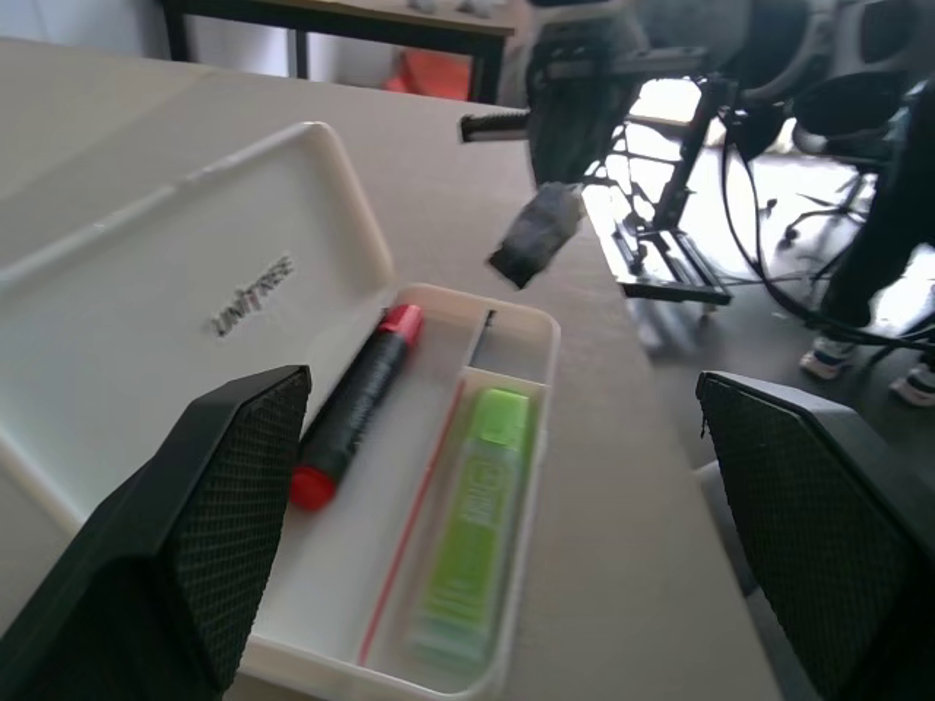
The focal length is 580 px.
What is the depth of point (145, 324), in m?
0.17
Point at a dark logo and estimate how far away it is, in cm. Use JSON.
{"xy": [249, 298], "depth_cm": 21.0}
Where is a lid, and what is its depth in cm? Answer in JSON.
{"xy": [252, 266], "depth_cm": 21.3}
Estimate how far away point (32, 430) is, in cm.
13.3
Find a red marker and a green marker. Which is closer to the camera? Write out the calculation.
Red marker: at (332, 438), depth ≈ 20.3 cm
Green marker: at (456, 617), depth ≈ 17.1 cm
Compare the depths: 17.1 < 20.3
Answer: green marker
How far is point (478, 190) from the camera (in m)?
0.46
